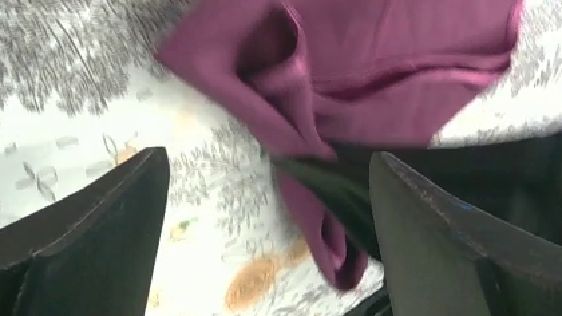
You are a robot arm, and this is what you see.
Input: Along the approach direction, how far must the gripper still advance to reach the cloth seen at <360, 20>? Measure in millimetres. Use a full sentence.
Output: Projected onto the approach axis, the distance from the fingertips to the cloth seen at <360, 20> comes to 119 mm.
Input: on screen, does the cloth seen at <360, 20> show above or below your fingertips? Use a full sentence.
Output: In the image, the cloth seen at <360, 20> is above the fingertips.
